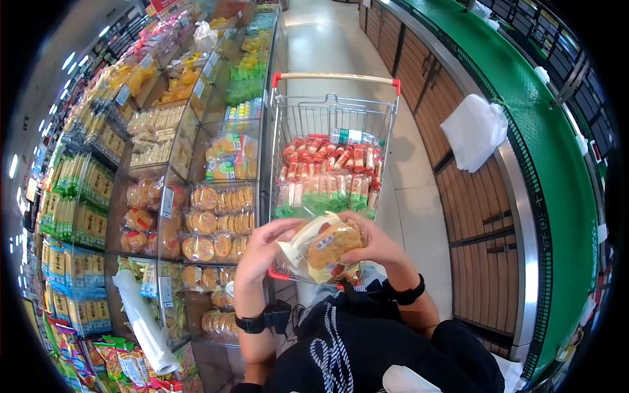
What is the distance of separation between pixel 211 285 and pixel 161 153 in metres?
0.533

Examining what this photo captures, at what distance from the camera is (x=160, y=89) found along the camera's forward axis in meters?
0.699

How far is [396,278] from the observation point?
0.999 feet

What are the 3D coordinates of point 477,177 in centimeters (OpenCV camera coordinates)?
(97.2, -14.1, 89.1)

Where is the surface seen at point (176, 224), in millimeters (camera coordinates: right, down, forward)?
(-492, 84, 605)

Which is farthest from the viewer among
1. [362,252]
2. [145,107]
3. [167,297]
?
[145,107]

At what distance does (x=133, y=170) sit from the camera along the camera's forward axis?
0.555 meters

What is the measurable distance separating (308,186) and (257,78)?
0.794m

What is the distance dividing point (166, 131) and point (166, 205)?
1.007 feet

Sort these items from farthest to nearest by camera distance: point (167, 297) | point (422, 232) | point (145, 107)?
point (422, 232) > point (145, 107) > point (167, 297)

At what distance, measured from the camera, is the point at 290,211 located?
73.5cm

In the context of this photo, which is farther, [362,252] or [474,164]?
[474,164]

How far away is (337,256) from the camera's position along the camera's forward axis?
0.920ft

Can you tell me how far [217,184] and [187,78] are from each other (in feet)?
1.819

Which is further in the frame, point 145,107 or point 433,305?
point 145,107

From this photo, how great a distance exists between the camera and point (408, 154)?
1538 millimetres

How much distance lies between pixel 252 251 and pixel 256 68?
4.035 feet

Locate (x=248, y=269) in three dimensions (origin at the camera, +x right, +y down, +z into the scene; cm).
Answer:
(-9.5, 10.2, 27.6)

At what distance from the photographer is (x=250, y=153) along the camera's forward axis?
0.856 meters

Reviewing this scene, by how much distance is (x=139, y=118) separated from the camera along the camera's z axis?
55.5 cm

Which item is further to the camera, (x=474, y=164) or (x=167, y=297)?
(x=474, y=164)

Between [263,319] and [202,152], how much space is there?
772 mm

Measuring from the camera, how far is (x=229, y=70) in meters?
1.046
